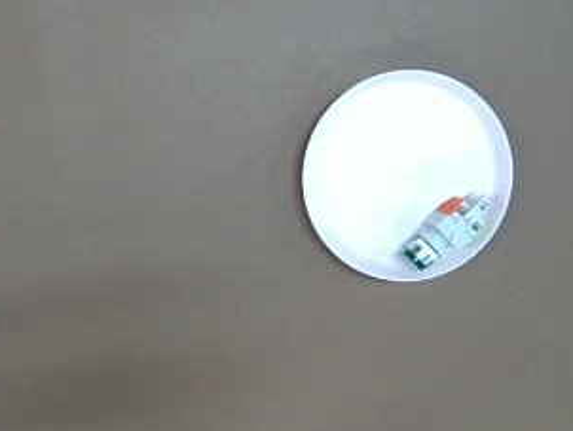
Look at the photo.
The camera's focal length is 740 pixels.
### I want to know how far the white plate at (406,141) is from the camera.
~25.5 inches

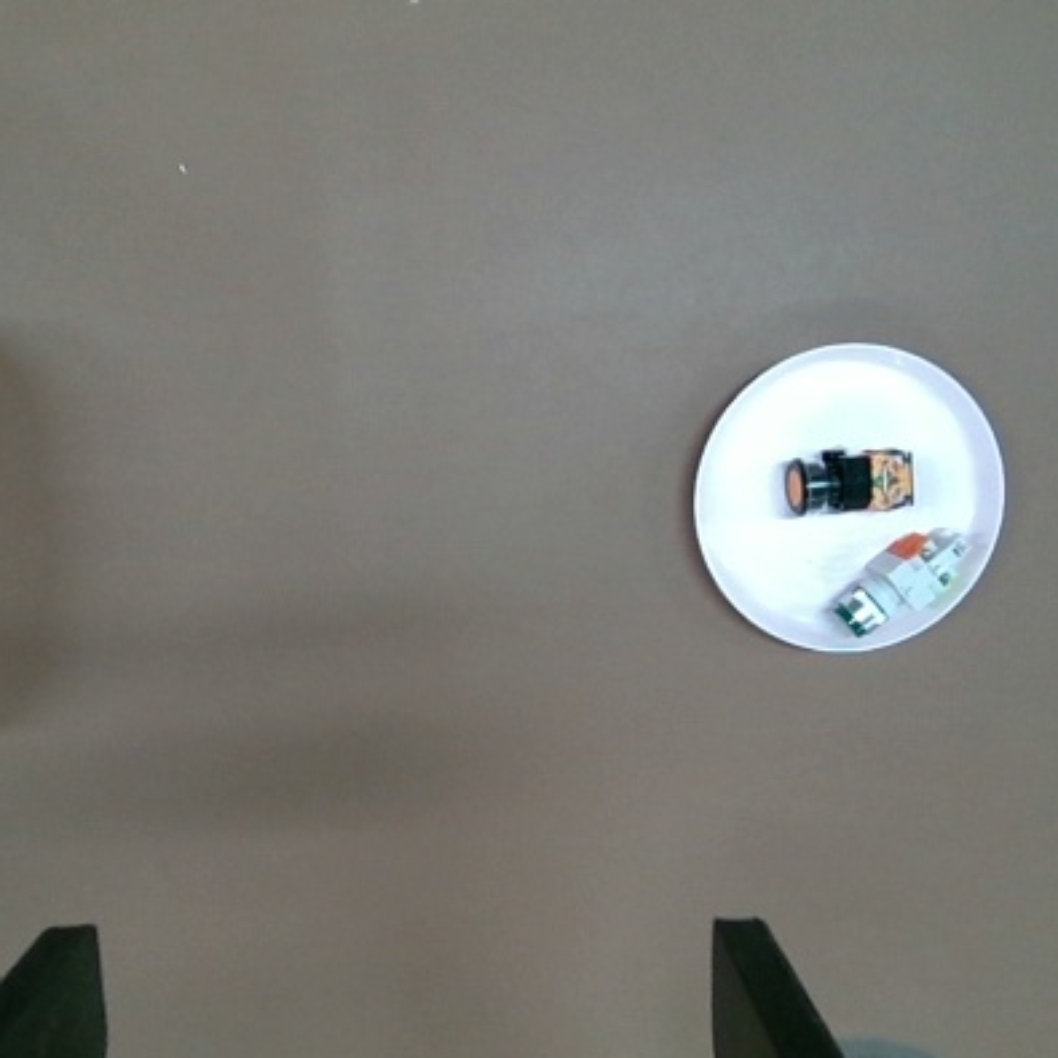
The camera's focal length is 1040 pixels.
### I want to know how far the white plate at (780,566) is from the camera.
~25.0 inches

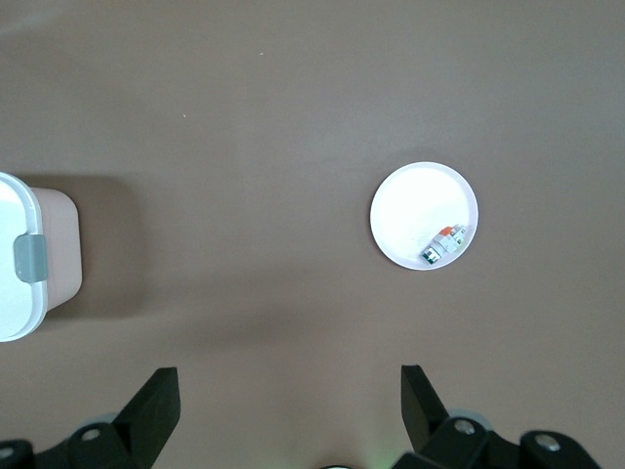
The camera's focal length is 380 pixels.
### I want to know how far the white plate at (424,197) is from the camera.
~25.6 inches

